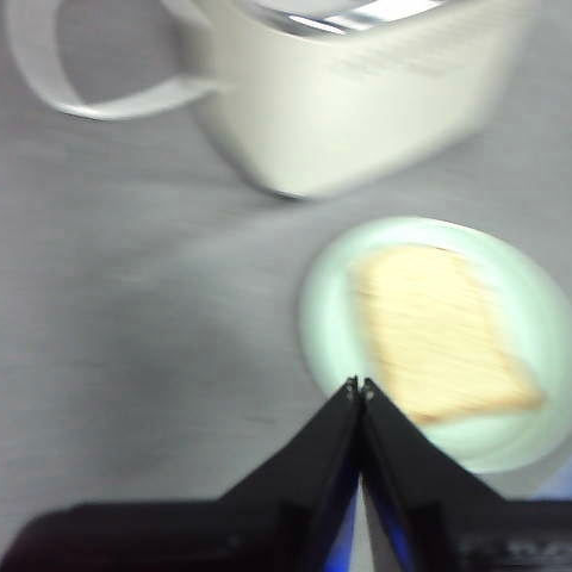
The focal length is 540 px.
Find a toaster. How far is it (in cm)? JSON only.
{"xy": [350, 84], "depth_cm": 36.0}
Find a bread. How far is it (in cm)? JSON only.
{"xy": [440, 340], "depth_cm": 41.9}
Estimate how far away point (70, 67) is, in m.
0.510
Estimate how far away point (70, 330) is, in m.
0.391
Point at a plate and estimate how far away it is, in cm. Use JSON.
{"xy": [541, 323], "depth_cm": 44.2}
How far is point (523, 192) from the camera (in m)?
0.520
